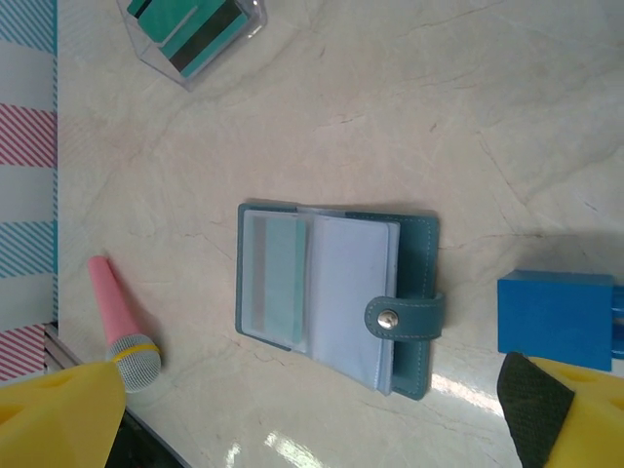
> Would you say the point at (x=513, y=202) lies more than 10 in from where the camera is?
no
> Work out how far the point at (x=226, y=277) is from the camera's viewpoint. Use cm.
Somewhere near 32.5 cm.
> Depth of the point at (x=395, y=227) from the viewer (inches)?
About 7.9 in.
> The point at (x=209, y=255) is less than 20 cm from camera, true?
no
